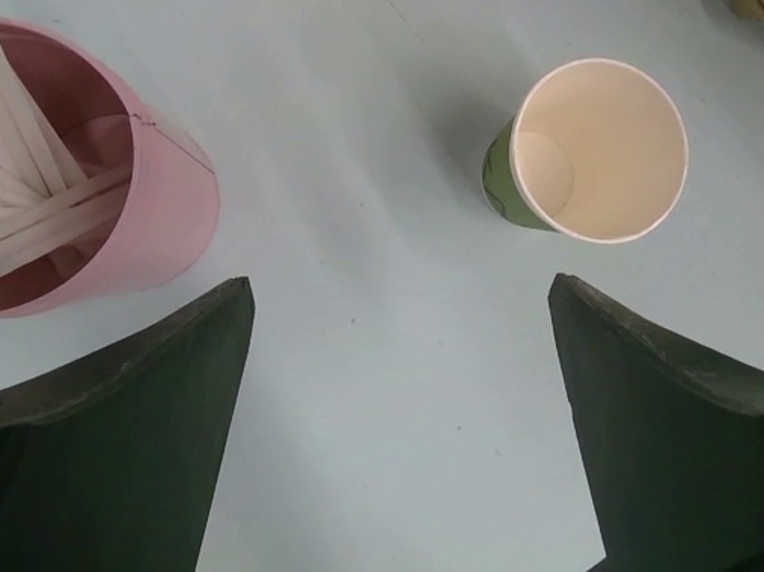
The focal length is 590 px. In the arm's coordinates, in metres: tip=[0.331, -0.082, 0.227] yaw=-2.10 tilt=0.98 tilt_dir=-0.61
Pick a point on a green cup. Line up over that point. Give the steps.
Green cup: pixel (589, 161)
Where the gripper would land: (367, 277)
Offset right in the picture ≈ 0.135 m
Offset up in the picture ≈ 0.070 m
Picture right, in the arm's axes = (cos(yaw), sin(yaw)) = (cos(-2.10), sin(-2.10)) = (-0.505, -0.863)
Picture up, in the arm's axes = (-sin(yaw), cos(yaw)) = (0.863, -0.505)
Move = offset right × picture right + offset up × picture up = 0.135 × (-0.505, -0.863) + 0.070 × (0.863, -0.505) = (-0.008, -0.152) m
New position = tip + move = (0.331, -0.082) + (-0.008, -0.152) = (0.323, -0.234) m
Length of the move = √((-0.008)² + (-0.152)²) = 0.152 m
Lined up already (within 0.02 m)? 0.152 ≥ 0.02, so no
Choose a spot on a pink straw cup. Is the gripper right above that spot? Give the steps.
Pink straw cup: pixel (163, 229)
Where the gripper would land: (367, 277)
Offset right in the picture ≈ -0.092 m
Offset up in the picture ≈ 0.022 m
Picture right, in the arm's axes = (cos(yaw), sin(yaw)) = (cos(-2.10), sin(-2.10)) = (-0.505, -0.863)
Picture up, in the arm's axes = (-sin(yaw), cos(yaw)) = (0.863, -0.505)
Move = offset right × picture right + offset up × picture up = -0.092 × (-0.505, -0.863) + 0.022 × (0.863, -0.505) = (0.065, 0.068) m
New position = tip + move = (0.331, -0.082) + (0.065, 0.068) = (0.396, -0.014) m
Length of the move = √(0.065² + 0.068²) = 0.094 m
Lined up (within 0.02 m)? 0.094 ≥ 0.02, so no
